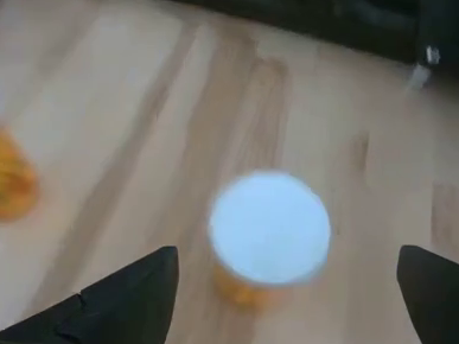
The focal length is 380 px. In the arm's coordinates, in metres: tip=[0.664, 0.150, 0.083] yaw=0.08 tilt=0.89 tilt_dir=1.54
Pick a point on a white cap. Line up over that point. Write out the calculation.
White cap: pixel (268, 220)
Where the gripper would land: (275, 282)
Error right in the image ≈ -0.002 m
Error up in the image ≈ 0.023 m
Image right, in the arm's axes = (cos(yaw), sin(yaw)) = (cos(0.08), sin(0.08)) = (0.997, 0.080)
Image up, in the arm's axes = (-sin(yaw), cos(yaw)) = (-0.080, 0.997)
Move = error right × image right + error up × image up = -0.002 × (0.997, 0.080) + 0.023 × (-0.080, 0.997) = (-0.004, 0.023) m
Target = tip + move = (0.664, 0.150) + (-0.004, 0.023) = (0.660, 0.173) m
Distance to move = √((-0.004)² + 0.023²) = 0.023 m
Lined up before moving (within 0.02 m)? 0.023 ≥ 0.02, so no
